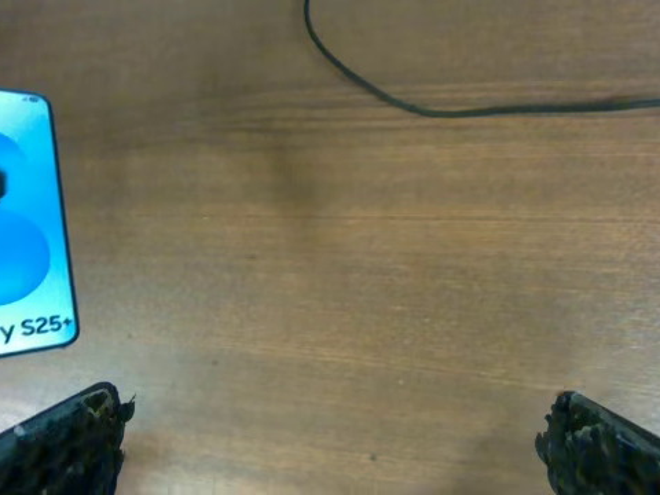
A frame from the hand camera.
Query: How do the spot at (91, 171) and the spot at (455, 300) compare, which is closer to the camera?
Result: spot at (455, 300)
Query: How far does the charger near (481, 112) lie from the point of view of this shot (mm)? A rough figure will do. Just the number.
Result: 325
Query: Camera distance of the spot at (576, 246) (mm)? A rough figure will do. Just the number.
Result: 290
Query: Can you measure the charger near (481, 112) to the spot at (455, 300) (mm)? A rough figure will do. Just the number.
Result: 140
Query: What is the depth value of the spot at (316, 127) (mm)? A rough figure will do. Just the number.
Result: 360
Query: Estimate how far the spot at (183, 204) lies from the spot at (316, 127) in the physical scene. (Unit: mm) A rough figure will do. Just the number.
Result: 130
